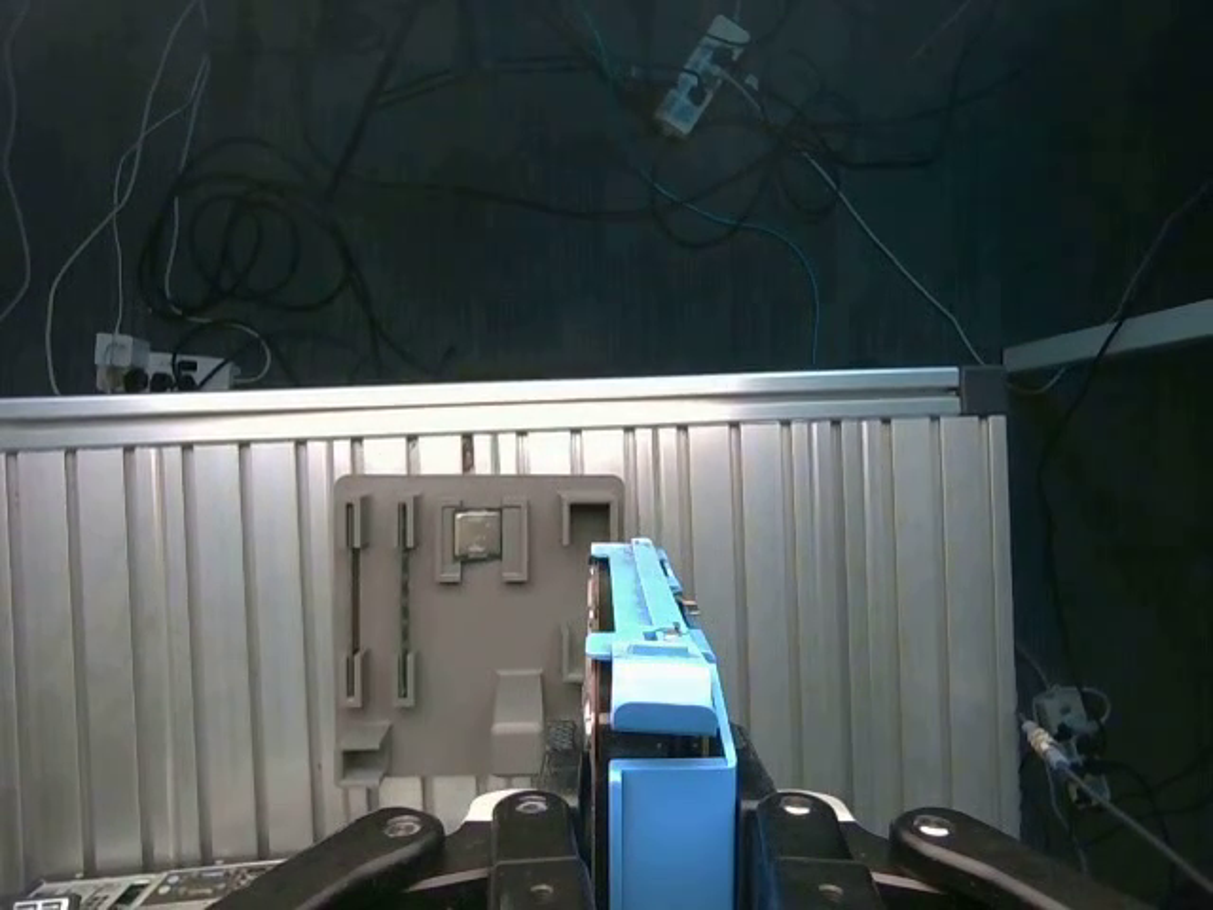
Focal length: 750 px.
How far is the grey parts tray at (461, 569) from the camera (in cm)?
54.5
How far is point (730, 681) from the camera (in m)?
0.565
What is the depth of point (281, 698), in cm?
53.9
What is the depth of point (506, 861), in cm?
9.5
